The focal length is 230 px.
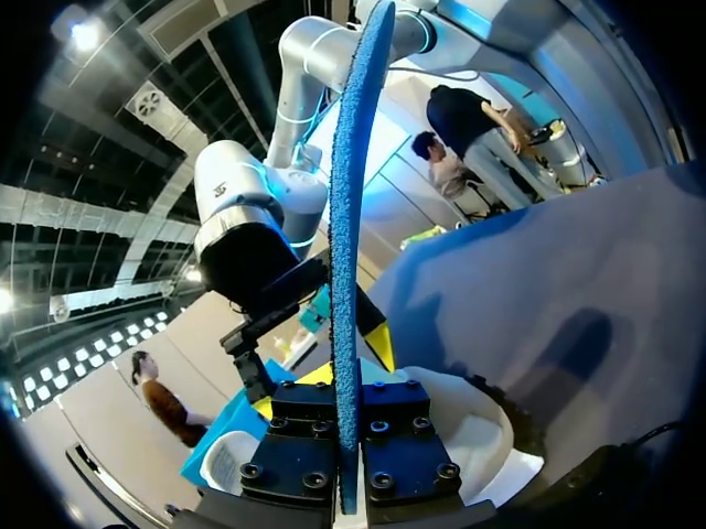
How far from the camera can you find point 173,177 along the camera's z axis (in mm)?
3918

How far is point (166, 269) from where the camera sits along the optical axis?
552.8 cm

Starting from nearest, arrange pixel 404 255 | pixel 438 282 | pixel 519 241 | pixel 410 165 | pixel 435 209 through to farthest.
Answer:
pixel 519 241
pixel 438 282
pixel 404 255
pixel 410 165
pixel 435 209

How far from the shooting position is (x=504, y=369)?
0.565 ft

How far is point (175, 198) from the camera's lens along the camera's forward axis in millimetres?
4379

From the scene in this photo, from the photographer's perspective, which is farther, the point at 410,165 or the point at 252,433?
the point at 410,165

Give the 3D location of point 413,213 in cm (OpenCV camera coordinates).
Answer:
(57.7, -52.7, 208.2)

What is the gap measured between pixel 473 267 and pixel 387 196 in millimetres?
1812

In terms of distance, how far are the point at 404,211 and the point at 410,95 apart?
1.458 metres

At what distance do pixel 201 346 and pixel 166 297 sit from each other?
591.2 cm

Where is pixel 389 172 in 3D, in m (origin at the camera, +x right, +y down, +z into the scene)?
(0.341, -0.857, 1.914)

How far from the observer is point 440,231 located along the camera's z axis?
1678 millimetres

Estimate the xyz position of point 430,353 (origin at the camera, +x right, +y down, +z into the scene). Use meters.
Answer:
(0.113, 0.119, 0.304)

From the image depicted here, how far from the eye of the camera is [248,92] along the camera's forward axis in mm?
3861

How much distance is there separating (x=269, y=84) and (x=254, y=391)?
6.389 m

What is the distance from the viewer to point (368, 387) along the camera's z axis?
0.265 feet

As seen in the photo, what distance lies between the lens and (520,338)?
0.182 m

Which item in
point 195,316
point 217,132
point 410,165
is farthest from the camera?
point 217,132

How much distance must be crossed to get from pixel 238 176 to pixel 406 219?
6.645ft

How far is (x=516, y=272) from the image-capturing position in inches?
10.11

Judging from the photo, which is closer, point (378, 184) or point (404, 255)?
point (404, 255)

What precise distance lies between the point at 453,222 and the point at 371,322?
2060 millimetres
